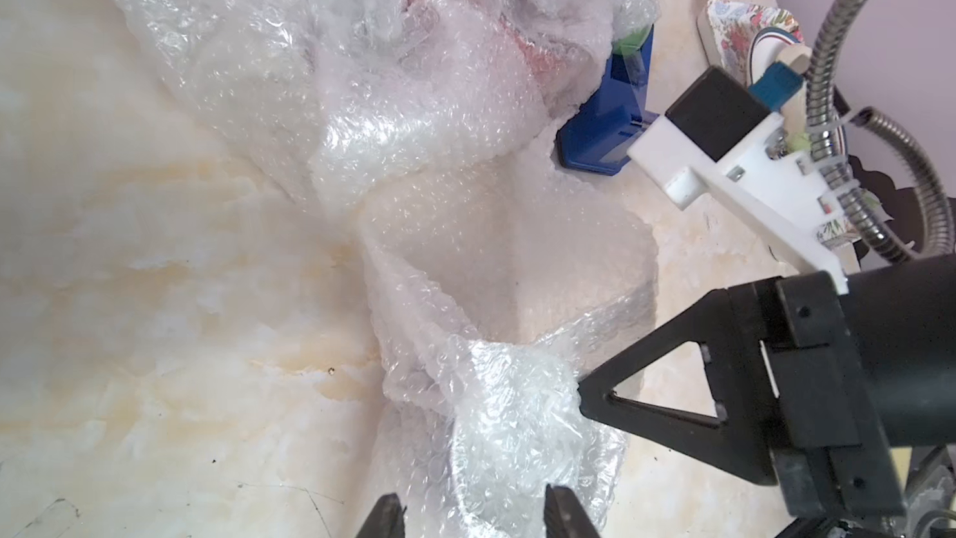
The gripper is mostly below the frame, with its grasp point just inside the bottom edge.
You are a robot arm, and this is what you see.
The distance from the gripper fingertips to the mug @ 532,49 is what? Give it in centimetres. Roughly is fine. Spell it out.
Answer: Twenty-three centimetres
